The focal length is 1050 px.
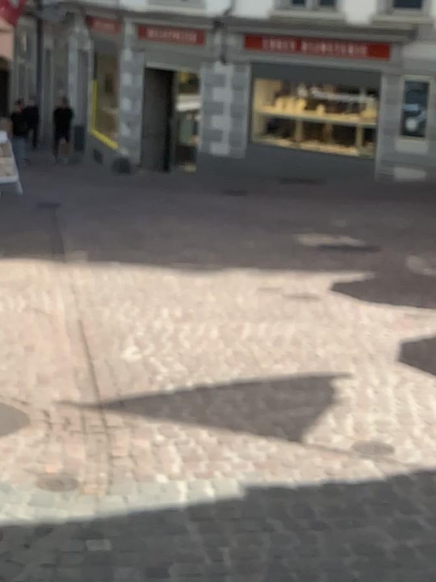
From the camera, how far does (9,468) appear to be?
4.20 meters

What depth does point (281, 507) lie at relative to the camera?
398cm

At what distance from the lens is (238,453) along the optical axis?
4532 mm

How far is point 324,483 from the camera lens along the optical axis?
13.9ft

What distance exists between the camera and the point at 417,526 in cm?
384
